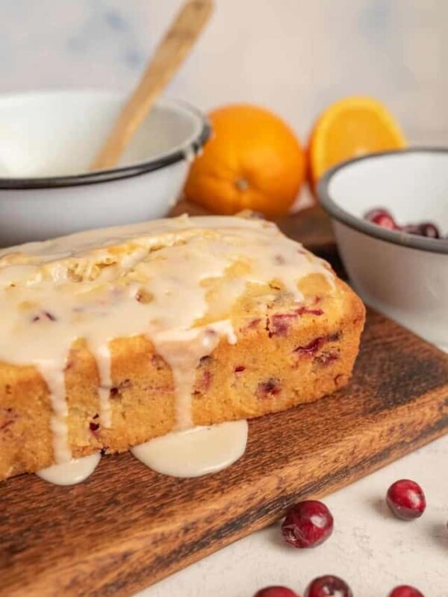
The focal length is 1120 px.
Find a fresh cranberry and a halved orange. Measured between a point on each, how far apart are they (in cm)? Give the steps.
Fresh cranberry: pixel (308, 524), depth ≈ 42.7 cm
Halved orange: pixel (351, 133), depth ≈ 69.5 cm
Gap across the image ≈ 19.5 cm
Depth gap = 69.5 − 42.7 = 26.8 cm
Straight-line distance = √(gap across the image² + depth gap²) = √(19.5² + 26.8²) = 33.1 cm
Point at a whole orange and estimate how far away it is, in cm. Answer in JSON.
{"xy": [247, 163], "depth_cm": 62.1}
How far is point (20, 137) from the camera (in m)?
0.592
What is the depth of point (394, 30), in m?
0.768
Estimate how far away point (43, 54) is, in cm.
64.0
